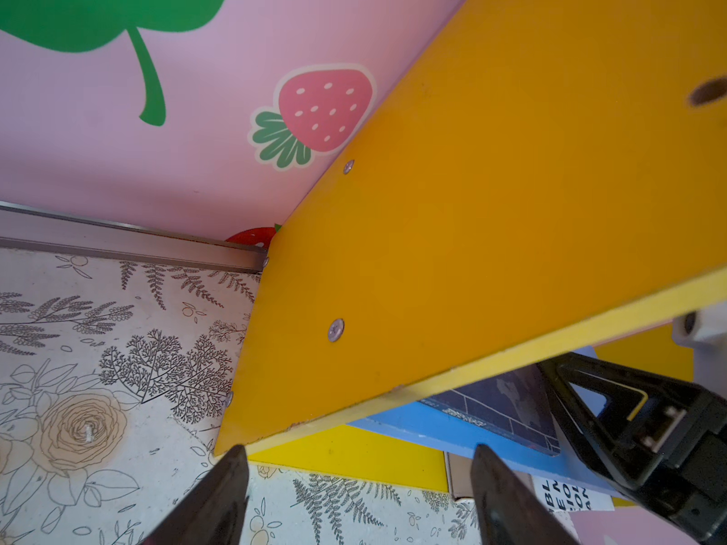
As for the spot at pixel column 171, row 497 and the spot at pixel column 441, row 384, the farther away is the spot at pixel column 171, row 497.
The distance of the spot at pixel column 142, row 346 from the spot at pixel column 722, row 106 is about 27.9 cm.
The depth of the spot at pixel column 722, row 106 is 6.4 cm.
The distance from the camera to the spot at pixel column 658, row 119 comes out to 7.2 cm.
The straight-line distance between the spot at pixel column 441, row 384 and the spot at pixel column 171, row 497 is 19.4 cm.
